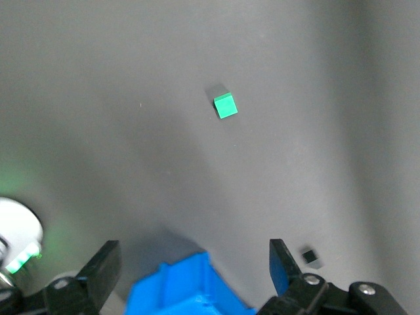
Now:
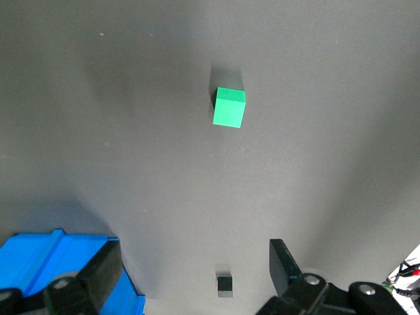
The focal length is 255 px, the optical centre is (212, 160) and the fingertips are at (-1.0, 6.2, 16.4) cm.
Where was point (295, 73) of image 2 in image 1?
[253, 66]
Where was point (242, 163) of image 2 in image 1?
[257, 139]
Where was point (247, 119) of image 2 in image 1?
[240, 107]
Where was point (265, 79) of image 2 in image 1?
[238, 79]
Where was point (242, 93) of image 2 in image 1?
[229, 93]
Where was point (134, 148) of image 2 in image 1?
[185, 166]
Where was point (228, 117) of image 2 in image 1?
[227, 110]
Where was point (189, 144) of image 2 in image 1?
[215, 143]
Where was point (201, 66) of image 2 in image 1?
[199, 92]
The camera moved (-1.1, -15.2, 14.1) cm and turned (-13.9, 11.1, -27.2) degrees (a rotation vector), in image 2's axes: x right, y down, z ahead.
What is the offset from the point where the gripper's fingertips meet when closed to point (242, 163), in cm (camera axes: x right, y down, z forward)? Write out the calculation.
In image 1: (257, 139)
Lens distortion: small
With the camera's turn undone = (257, 139) rotated by (13.9, -11.1, 27.2) degrees = (229, 90)
Parallax in y = 90 - 163 = -73 px
Pixels from centre = 90 - 160 = -70 px
Depth = (focal length * move down - pixels from centre * move ahead) / parallax = (255 * (-15.2) - (-70) * 14.1) / (-73) = (-3876 - (-987)) / (-73) = -2889 / (-73) = 39.6 cm
Right of the camera = (x - centre x) * depth / focal length = (242 - 212) * 39.6 / 255 = 4.7 cm
Down from the camera = (y - centre y) * depth / focal length = (163 - 160) * 39.6 / 255 = 0.5 cm
From the fingertips = (right, down, depth) - fingertips = (4.7, 0.5, 39.6) - (-1.0, 6.2, 16.4) = (5.7, -5.7, 23.2) cm
Between the fingers? no
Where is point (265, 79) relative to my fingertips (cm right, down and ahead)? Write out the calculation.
In image 1: (238, 79)
Lens distortion: small
With the camera's turn undone = (238, 79) rotated by (13.9, -11.1, 27.2) degrees = (243, 20)
Parallax in y = 20 - 79 = -59 px
Pixels from centre = 20 - 160 = -140 px
Depth = (focal length * move down - pixels from centre * move ahead) / parallax = (255 * (-15.2) - (-140) * 14.1) / (-59) = (-3876 - (-1974)) / (-59) = -1902 / (-59) = 32.2 cm
Right of the camera = (x - centre x) * depth / focal length = (265 - 212) * 32.2 / 255 = 6.7 cm
Down from the camera = (y - centre y) * depth / focal length = (79 - 160) * 32.2 / 255 = -10.2 cm
From the fingertips = (right, down, depth) - fingertips = (6.7, -10.2, 32.2) - (-1.0, 6.2, 16.4) = (7.7, -16.4, 15.8) cm
Between the fingers? no
